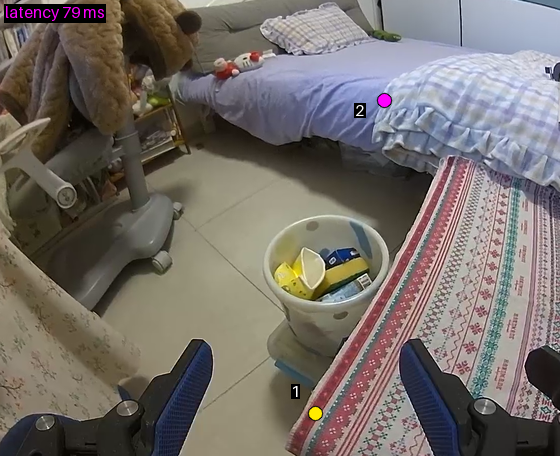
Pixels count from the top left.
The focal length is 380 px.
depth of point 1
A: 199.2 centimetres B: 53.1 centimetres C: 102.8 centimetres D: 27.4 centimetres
D
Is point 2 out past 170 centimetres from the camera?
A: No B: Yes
A
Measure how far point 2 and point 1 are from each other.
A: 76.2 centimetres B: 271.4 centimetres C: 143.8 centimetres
A
